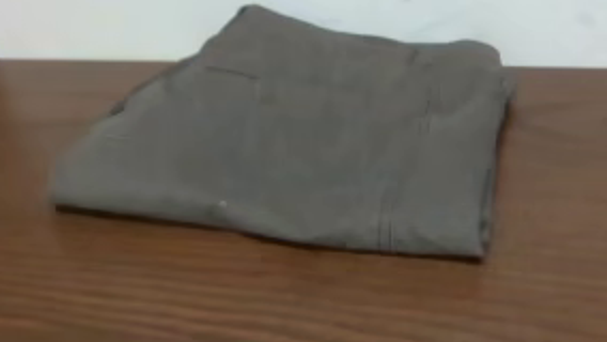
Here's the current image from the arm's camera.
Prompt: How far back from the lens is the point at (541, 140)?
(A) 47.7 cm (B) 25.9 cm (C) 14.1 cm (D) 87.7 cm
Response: A

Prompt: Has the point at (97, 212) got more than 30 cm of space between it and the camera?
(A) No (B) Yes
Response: B

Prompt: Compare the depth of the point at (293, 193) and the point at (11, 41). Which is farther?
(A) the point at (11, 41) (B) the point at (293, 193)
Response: A

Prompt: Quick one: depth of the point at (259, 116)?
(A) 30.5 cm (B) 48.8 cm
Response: B

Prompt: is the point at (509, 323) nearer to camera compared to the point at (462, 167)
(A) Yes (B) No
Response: A

